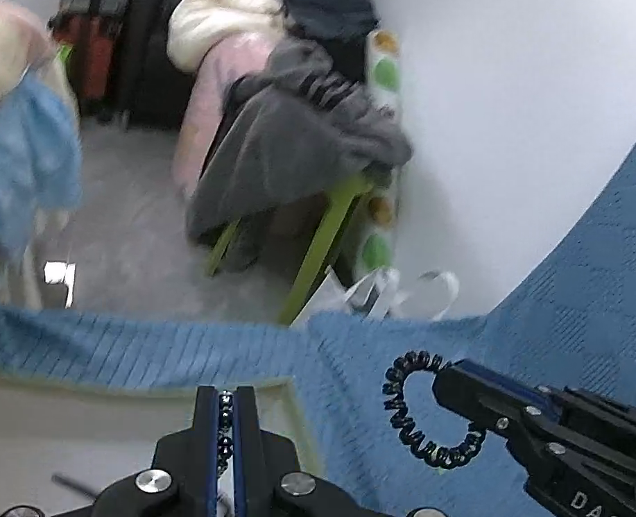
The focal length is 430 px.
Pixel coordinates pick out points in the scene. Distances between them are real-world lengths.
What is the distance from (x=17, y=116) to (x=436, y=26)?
1017mm

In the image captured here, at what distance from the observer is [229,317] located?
3.380 feet

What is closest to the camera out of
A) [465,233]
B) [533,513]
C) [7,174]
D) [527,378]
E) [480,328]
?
[7,174]

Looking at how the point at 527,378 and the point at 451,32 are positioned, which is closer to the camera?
the point at 527,378

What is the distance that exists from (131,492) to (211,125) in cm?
116.2

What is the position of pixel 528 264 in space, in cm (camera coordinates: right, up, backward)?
(41.7, -0.4, -76.5)

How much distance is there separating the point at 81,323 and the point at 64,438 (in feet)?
0.434

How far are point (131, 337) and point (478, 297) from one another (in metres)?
0.714

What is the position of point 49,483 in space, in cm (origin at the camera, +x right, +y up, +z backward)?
(-19.9, -17.5, -24.7)

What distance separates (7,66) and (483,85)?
91.7cm

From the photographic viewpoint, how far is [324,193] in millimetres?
887

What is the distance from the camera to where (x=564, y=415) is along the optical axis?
0.160 metres

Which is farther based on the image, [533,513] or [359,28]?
[359,28]

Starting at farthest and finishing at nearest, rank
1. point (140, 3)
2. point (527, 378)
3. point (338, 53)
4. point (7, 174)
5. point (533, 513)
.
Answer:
point (140, 3) > point (338, 53) > point (527, 378) > point (533, 513) > point (7, 174)

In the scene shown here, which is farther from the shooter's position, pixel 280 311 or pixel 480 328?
pixel 280 311

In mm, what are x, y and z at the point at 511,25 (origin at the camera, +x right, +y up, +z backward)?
(465, 519, -792)

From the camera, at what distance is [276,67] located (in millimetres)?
874

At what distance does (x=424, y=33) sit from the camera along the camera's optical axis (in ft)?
3.424

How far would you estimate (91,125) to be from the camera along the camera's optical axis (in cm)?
144.8

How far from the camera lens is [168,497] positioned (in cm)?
6.5

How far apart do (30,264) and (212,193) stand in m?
0.486

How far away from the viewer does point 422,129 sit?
1060 millimetres

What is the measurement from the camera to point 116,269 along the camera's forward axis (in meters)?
0.988
